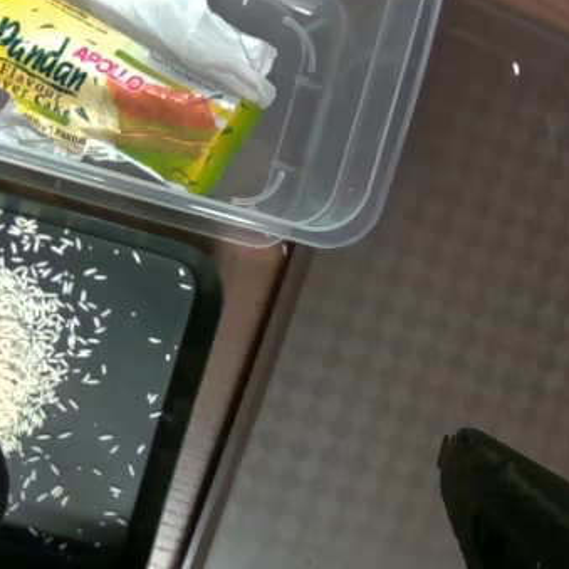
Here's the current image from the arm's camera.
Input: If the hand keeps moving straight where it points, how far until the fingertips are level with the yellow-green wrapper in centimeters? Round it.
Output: 19 cm.
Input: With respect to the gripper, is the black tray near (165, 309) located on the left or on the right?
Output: Left.
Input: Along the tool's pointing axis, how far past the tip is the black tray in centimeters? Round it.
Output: 18 cm.
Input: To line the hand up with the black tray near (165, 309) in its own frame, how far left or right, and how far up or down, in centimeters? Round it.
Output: 3 cm left, then 7 cm down.
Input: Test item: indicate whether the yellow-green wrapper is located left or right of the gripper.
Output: Left.
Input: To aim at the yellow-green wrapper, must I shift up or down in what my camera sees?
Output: Up.
